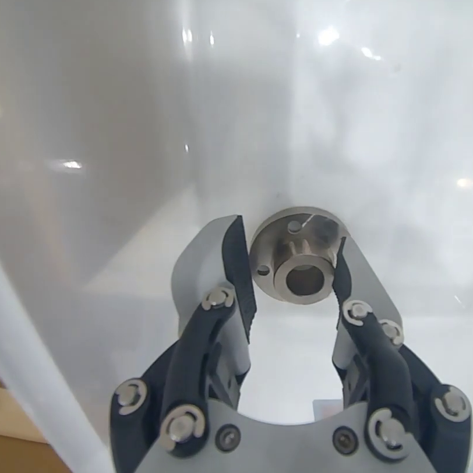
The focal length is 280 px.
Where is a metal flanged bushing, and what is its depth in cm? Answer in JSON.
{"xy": [295, 247], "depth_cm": 13.0}
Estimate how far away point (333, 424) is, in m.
0.06
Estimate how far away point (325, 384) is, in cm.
19.9
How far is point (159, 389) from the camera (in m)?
0.08
